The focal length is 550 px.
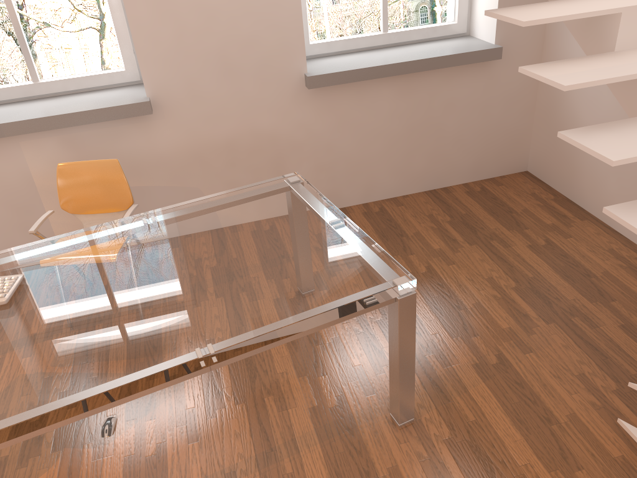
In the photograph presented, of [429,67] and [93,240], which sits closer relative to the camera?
[93,240]

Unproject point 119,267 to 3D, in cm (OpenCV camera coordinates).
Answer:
(-79, 11, 218)

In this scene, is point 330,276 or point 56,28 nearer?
point 330,276

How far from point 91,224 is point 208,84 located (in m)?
1.08

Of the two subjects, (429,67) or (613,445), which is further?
(429,67)

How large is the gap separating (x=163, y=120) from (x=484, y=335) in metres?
2.25

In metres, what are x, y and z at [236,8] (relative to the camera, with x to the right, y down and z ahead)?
(-0.47, -1.33, 3.18)

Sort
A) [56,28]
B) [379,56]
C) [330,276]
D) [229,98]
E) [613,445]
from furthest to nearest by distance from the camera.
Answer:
[56,28] → [379,56] → [229,98] → [613,445] → [330,276]

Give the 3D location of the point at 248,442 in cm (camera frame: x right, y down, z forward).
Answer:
(-30, 86, 233)

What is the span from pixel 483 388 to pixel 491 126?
220 cm

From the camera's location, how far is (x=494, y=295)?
3.03 m

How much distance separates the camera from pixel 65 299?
2031 mm

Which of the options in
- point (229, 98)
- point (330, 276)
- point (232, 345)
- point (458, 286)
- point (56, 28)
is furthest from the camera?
point (56, 28)

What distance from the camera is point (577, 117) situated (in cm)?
362

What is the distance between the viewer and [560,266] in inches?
126

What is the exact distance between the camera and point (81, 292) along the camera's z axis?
206cm

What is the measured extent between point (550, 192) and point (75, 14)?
421cm

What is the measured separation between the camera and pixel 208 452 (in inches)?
90.8

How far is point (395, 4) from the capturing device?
5.49 meters

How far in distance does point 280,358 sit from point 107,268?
3.22 ft

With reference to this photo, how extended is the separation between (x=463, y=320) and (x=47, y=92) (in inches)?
112

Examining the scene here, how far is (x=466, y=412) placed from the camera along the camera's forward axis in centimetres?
237

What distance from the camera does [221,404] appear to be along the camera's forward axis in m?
2.52
